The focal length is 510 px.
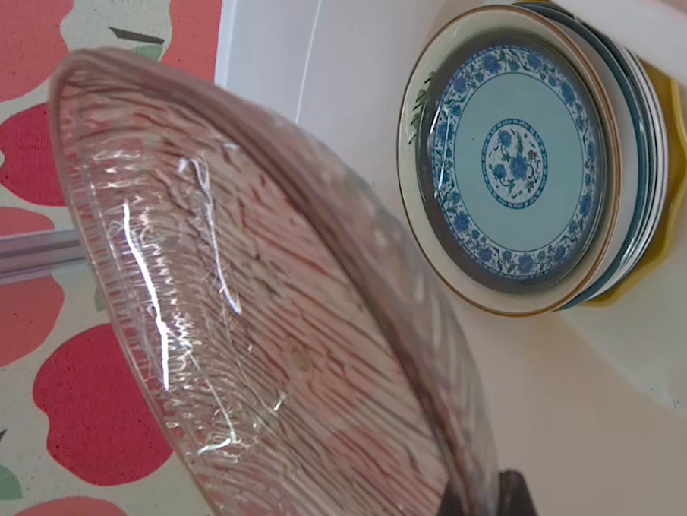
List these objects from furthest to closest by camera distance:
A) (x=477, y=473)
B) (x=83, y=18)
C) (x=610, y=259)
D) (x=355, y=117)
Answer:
(x=83, y=18), (x=355, y=117), (x=610, y=259), (x=477, y=473)

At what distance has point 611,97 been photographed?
0.753ft

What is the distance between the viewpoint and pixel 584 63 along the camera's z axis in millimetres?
235

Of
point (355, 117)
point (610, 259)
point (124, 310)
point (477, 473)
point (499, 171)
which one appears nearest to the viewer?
point (477, 473)

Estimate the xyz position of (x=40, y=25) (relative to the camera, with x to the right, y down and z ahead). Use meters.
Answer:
(-0.246, -0.188, 0.507)

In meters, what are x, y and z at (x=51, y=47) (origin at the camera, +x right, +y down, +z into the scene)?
(-0.249, -0.179, 0.530)

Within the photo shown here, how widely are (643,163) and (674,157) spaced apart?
23 mm

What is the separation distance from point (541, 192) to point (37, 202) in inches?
24.55

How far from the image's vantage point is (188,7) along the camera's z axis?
20.81 inches

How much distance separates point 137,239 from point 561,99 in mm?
216

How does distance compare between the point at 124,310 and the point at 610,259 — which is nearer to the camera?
the point at 124,310

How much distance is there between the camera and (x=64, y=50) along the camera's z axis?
21.11 inches

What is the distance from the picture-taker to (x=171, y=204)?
0.555 feet

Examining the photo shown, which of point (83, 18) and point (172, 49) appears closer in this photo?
point (83, 18)

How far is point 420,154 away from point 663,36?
26.0 cm

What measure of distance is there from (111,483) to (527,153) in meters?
0.62

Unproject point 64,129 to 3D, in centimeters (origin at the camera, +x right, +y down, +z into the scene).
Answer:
(-7.4, -3.5, 16.7)

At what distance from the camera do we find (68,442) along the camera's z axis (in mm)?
706

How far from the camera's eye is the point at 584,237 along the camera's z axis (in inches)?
10.53

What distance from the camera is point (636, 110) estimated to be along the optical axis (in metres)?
0.23

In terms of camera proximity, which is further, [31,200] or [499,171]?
[31,200]

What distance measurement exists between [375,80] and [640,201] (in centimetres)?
20.4

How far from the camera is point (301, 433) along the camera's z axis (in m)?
0.17
